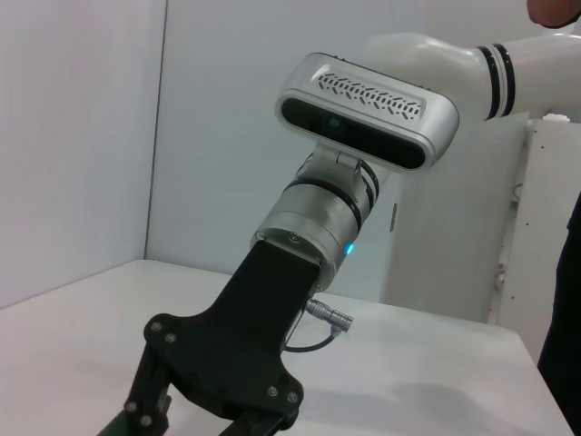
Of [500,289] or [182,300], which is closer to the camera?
[182,300]

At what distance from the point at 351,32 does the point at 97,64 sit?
1.184ft

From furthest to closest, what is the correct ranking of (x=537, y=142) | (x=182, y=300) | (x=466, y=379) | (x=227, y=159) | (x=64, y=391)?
(x=537, y=142), (x=227, y=159), (x=182, y=300), (x=466, y=379), (x=64, y=391)

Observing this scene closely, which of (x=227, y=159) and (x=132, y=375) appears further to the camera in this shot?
(x=227, y=159)

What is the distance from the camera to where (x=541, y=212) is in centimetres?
177.1

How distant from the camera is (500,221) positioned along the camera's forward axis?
73.40 inches

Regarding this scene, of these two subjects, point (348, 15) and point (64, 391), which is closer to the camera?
point (64, 391)

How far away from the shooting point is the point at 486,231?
186.2 cm

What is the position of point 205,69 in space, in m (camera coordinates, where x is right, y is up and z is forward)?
(-0.123, 0.235, 0.862)

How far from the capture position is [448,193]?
1791 millimetres

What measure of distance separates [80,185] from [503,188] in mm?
1499

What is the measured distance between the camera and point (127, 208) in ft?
2.735

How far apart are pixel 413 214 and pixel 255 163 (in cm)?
102.9

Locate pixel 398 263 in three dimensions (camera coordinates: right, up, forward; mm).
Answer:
(374, -143, 1810)

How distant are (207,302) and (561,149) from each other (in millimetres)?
1419

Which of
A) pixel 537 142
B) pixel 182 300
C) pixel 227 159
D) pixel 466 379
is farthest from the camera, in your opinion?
pixel 537 142

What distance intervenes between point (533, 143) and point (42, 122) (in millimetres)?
1558

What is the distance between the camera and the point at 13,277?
612mm

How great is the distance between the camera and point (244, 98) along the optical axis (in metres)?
0.856

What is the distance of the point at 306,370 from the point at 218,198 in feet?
1.286

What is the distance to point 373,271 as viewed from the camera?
0.845 meters

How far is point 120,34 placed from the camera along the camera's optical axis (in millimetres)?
740

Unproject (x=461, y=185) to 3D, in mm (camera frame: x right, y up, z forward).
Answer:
(572, 112, 1797)
